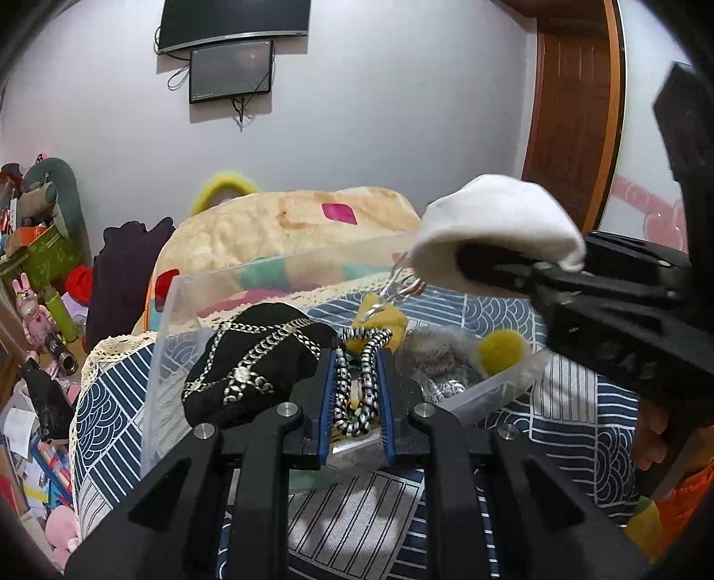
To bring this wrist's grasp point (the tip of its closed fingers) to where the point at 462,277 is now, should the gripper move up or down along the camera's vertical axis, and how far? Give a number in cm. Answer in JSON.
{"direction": "up", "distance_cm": 4.0}

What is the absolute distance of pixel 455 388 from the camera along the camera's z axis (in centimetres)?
15.4

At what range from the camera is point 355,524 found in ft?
0.382

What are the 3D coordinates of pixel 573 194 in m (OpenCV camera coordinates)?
(1.520, -0.661, 1.404)

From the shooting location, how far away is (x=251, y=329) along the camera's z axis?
0.164 m

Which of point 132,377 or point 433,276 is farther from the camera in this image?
point 132,377

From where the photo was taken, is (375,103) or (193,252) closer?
(193,252)

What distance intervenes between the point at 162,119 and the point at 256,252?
43.62 inches

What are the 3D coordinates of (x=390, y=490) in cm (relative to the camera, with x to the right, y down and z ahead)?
(2.0, 12.4, 13.4)

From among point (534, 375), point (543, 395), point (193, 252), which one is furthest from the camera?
point (193, 252)

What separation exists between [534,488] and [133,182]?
1.644m

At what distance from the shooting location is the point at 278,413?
2.99 inches

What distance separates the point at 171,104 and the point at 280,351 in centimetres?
145.1

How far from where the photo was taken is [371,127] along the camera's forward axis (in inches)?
52.76

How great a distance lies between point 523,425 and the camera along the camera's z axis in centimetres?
16.0

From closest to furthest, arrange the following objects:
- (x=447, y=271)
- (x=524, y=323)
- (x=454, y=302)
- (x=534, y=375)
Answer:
(x=447, y=271) → (x=534, y=375) → (x=524, y=323) → (x=454, y=302)

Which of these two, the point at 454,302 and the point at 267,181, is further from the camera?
the point at 267,181

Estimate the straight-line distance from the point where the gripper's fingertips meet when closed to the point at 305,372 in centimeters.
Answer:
3.1

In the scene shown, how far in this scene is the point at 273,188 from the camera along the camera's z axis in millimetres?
1358

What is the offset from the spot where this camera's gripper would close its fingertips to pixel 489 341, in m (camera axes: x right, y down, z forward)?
(0.095, 0.003, 0.048)

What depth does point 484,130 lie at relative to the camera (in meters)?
1.580

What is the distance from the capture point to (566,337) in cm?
6.3

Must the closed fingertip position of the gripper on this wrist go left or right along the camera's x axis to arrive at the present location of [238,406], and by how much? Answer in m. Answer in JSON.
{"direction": "left", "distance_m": 0.055}

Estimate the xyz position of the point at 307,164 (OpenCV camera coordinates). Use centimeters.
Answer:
(-26.7, -66.5, 134.9)

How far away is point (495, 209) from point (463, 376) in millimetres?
106

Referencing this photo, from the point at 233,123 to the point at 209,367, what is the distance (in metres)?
1.367

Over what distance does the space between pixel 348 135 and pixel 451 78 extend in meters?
0.804
